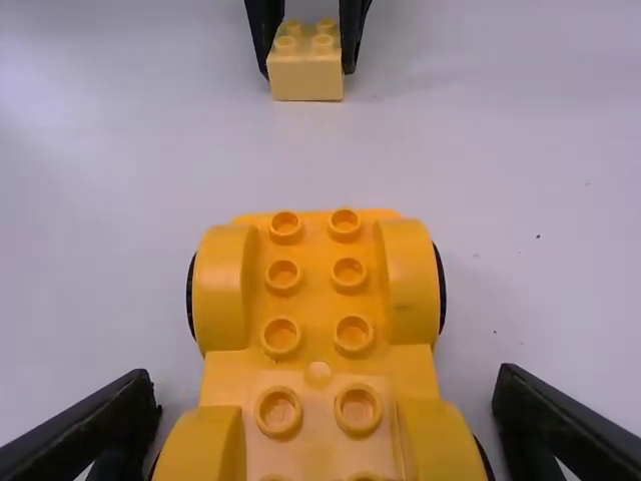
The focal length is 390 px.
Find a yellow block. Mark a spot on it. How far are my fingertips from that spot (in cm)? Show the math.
Where the fingertips would meet: pixel (324, 389), depth ≈ 9.5 cm
Yellow block: pixel (303, 59), depth ≈ 16.7 cm
Forward = object depth - fingertip depth = 16.7 - 9.5 = 7.2 cm
Right of the fingertips ≈ -0.8 cm
Down from the fingertips ≈ -11.4 cm
Distance = √(forward² + right² + down²) = √(7.2² + (-0.8)² + (-11.4)²) = 13.5 cm
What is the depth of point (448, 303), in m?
0.119
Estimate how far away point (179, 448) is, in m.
0.069
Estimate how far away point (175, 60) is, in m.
0.212
